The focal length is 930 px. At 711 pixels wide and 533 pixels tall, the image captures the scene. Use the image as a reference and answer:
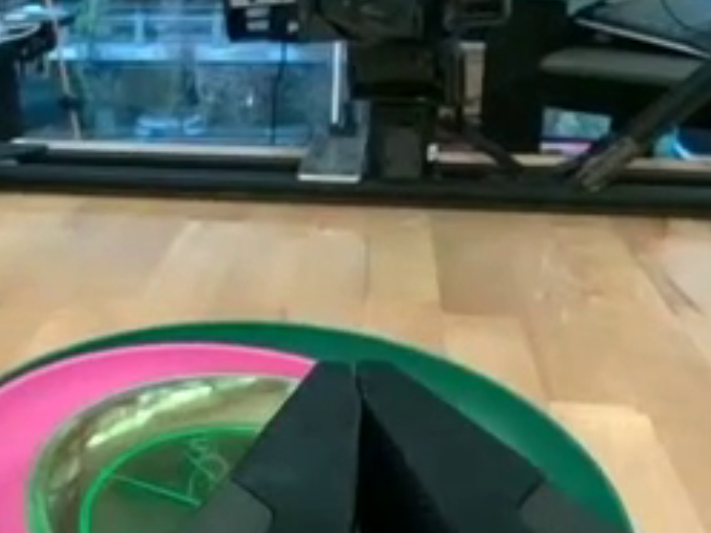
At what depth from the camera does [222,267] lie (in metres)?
0.630

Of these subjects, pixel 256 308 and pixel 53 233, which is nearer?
pixel 256 308

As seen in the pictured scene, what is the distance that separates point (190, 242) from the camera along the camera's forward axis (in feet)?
2.210

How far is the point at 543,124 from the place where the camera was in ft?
3.582

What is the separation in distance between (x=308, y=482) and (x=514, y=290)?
550mm

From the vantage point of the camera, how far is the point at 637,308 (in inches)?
23.56

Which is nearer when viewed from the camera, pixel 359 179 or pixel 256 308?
pixel 256 308

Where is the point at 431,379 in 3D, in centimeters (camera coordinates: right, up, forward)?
(3.2, -4.9, 41.4)

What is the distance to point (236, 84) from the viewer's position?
3.339 m

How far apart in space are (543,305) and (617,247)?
127 mm

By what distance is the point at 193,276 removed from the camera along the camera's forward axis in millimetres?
612

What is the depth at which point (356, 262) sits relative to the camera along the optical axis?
2.133 ft

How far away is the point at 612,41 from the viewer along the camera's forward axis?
1069mm

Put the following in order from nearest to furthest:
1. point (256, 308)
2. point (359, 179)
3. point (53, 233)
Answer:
point (256, 308) → point (53, 233) → point (359, 179)

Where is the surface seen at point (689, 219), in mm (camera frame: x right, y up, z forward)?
(261, 38, 762)

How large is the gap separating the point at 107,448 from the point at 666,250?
19.14 inches

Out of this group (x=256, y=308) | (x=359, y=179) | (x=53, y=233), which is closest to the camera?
(x=256, y=308)

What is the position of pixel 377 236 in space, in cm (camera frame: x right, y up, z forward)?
(1.4, 2.3, 70.0)

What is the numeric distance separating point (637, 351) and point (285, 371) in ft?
0.797

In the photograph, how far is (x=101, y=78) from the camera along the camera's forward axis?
130.65 inches

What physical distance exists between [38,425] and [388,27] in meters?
0.335

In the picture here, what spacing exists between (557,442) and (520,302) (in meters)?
0.230
